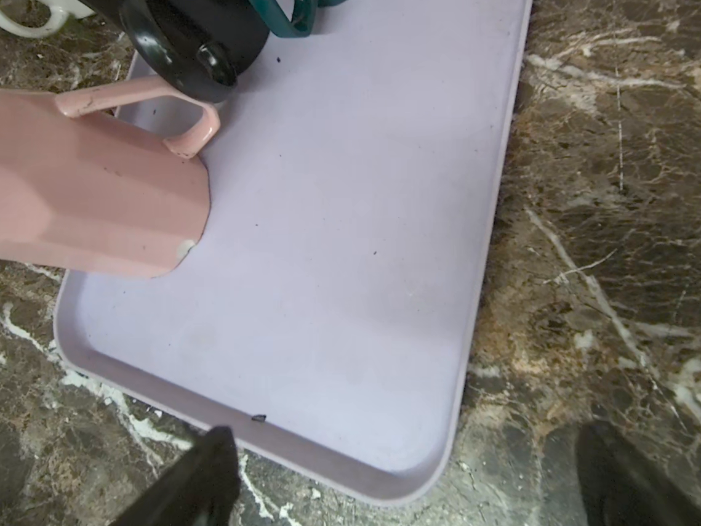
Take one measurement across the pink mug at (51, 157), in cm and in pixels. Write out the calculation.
Actual size ≈ 7.6 cm
Edges: (39, 263), (59, 94)
Apparent size = √((59 - 39)² + (263 - 94)²) = 170 px
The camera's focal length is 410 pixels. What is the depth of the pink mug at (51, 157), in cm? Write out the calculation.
Depth = focal length · actual size / apparent size = 410 · 7.6 / 170 = 18.3 cm
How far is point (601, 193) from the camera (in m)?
0.194
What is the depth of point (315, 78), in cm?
25.5
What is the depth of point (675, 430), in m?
0.167
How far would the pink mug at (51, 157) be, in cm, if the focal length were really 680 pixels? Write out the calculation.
Depth = focal length · actual size / apparent size = 680 · 7.6 / 170 = 30.4 cm
